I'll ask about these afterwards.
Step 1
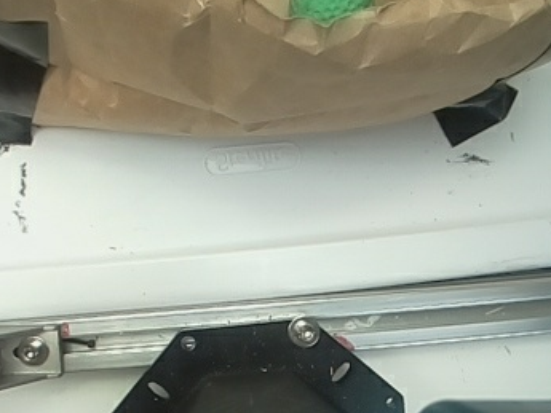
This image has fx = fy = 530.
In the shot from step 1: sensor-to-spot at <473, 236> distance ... 29.7 cm.
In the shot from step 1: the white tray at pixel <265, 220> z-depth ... 28.4 cm.
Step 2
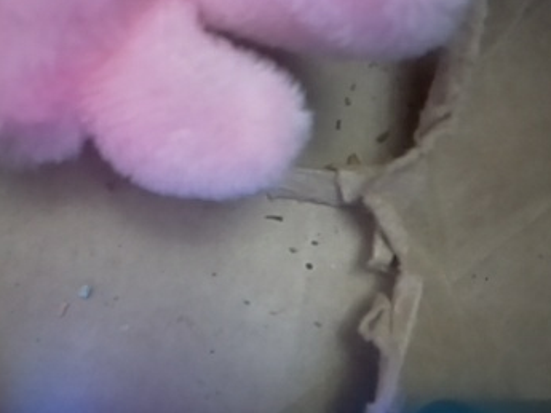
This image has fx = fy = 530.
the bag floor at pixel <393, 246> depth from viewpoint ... 7.4 cm.
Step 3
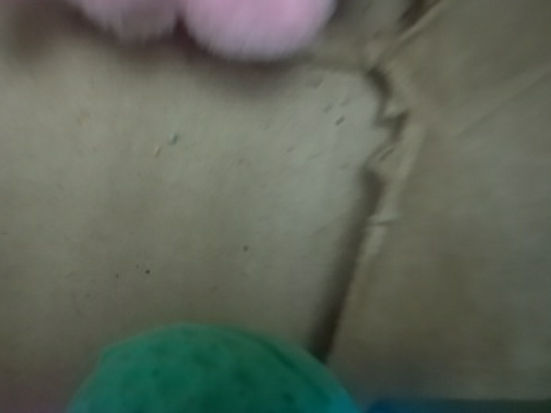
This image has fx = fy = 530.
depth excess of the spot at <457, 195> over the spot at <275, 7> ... 3.2 cm.
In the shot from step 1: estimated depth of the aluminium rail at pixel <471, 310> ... 29.3 cm.
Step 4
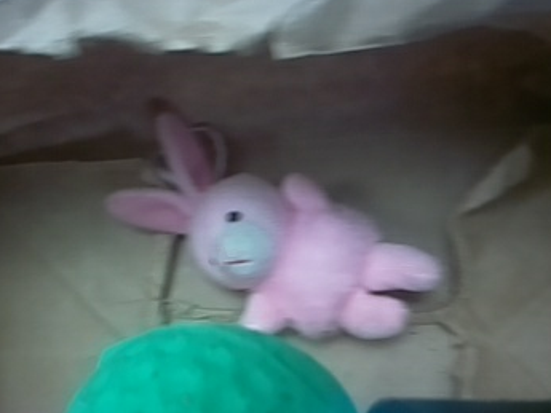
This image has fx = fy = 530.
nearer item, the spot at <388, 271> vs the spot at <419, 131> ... The spot at <388, 271>.
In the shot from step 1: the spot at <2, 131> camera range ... 25.8 cm.
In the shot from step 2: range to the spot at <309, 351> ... 7.2 cm.
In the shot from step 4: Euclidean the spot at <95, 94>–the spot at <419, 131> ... 11.6 cm.
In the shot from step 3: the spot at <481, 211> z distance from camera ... 10.7 cm.
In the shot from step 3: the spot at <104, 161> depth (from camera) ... 9.3 cm.
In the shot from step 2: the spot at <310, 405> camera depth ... 7.2 cm.
